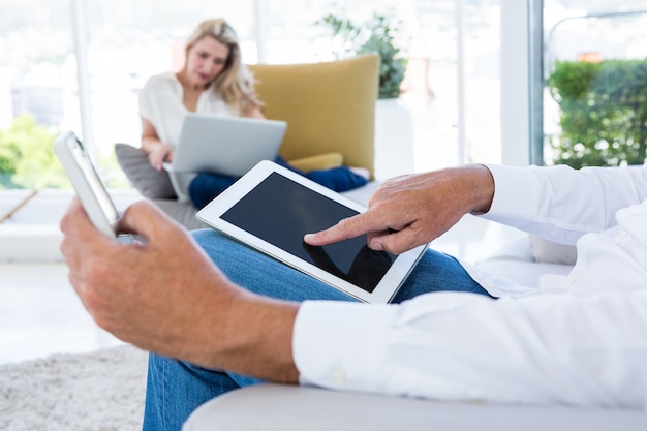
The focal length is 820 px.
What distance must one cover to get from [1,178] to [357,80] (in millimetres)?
2981

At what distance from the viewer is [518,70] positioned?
12.5 ft

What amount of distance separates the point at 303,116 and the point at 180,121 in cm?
50

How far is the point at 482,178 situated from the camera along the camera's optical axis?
1.08m

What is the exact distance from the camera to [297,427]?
506mm

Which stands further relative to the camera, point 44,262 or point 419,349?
point 44,262

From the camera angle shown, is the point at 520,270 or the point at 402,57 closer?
the point at 520,270

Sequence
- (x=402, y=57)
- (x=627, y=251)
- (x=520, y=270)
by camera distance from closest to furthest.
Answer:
(x=627, y=251) → (x=520, y=270) → (x=402, y=57)

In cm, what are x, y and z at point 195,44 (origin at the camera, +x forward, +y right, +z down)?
(324, -50, -67)

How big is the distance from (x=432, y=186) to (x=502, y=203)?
126mm

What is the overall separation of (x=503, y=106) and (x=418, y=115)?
1125 mm

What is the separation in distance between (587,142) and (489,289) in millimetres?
2841

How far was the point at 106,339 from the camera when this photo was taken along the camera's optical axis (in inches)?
97.5

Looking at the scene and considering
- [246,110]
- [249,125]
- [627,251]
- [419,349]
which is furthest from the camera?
[246,110]

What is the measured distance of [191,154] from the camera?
259 cm

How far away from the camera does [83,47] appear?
5035 millimetres

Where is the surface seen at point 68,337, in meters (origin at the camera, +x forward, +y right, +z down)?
(2.52, -0.79, 0.38)

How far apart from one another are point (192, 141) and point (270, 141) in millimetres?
268

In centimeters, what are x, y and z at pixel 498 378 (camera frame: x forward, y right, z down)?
(57, 12, 11)

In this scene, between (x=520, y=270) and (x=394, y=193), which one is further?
(x=520, y=270)

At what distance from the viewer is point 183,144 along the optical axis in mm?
2559

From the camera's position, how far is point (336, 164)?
123 inches

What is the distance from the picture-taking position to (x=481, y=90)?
189 inches
